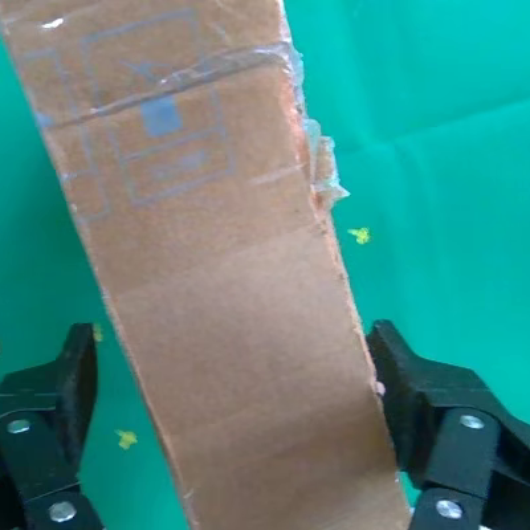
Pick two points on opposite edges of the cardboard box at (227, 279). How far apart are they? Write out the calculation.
Real span ≈ 5.0 cm
Endpoints: (114, 322), (334, 239)
Span in the image = √((334 − 114)² + (322 − 239)²) = 235 px
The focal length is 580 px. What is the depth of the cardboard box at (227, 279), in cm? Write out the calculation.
Distance = focal length × real span / span in the image = 580 × 5.0 / 235 = 12.3 cm
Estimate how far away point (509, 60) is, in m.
0.358
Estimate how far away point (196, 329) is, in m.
0.125
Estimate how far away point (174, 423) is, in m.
0.128
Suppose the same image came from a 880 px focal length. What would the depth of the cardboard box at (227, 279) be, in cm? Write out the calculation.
Distance = focal length × real span / span in the image = 880 × 5.0 / 235 = 18.7 cm
